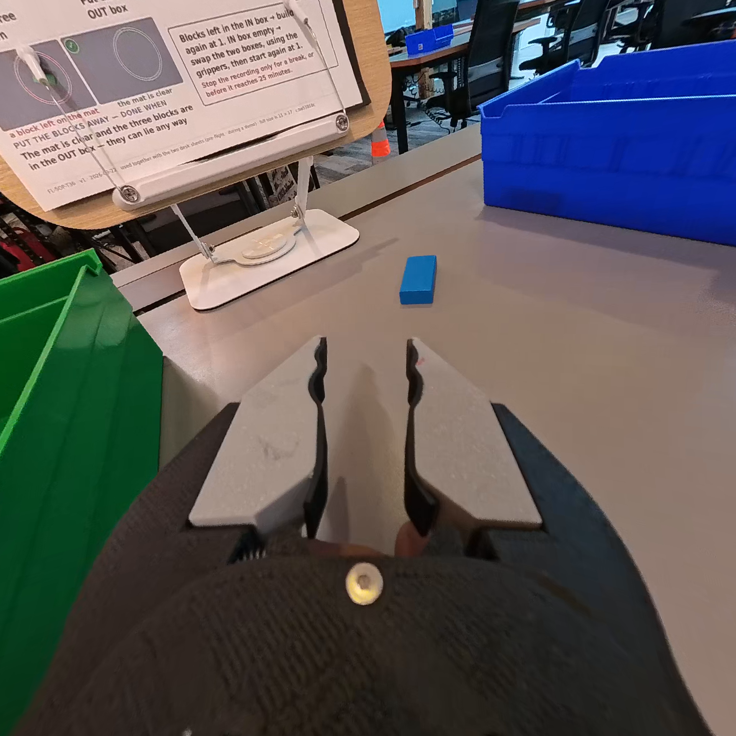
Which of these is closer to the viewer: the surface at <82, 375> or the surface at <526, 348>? the surface at <82, 375>
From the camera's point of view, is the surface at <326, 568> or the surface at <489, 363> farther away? the surface at <489, 363>
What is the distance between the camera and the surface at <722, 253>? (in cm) 25.6 centimetres
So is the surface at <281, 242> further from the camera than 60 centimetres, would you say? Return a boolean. false
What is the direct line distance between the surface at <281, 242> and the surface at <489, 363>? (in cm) 32.1 centimetres
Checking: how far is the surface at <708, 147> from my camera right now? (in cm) 23.0 centimetres
